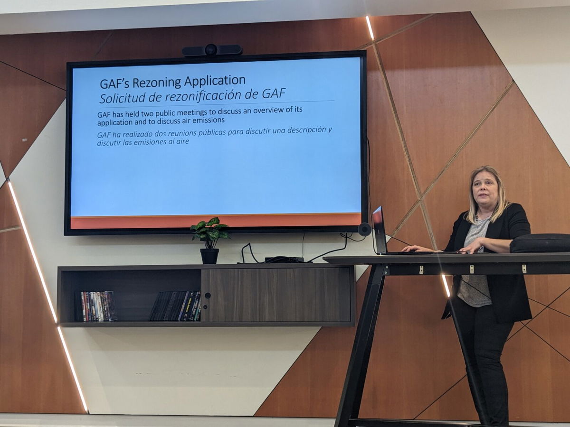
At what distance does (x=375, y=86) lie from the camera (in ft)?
10.6

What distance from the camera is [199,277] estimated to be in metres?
3.27

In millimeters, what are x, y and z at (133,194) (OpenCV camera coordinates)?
(-895, -113, 3215)

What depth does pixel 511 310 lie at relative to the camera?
242cm

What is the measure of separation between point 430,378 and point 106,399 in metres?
1.90

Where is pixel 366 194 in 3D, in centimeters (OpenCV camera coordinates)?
(46, -11, 308)

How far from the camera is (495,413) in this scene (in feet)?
7.89

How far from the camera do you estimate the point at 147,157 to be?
3.23 meters

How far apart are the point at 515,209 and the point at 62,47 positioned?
283 centimetres

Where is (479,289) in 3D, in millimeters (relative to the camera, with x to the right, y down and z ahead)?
(907, 356, 2549)

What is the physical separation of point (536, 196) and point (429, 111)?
2.54 ft

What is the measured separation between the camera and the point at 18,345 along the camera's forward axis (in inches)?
130

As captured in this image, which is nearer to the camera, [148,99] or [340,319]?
[340,319]

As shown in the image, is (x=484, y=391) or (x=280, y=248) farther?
(x=280, y=248)

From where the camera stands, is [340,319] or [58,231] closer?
[340,319]

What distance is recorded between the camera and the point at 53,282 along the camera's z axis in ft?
10.9

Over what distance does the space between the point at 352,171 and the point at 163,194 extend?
1.11 m

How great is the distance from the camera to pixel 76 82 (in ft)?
10.8

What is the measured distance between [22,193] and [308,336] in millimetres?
1970

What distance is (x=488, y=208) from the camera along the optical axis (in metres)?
2.78

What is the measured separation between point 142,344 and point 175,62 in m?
1.69
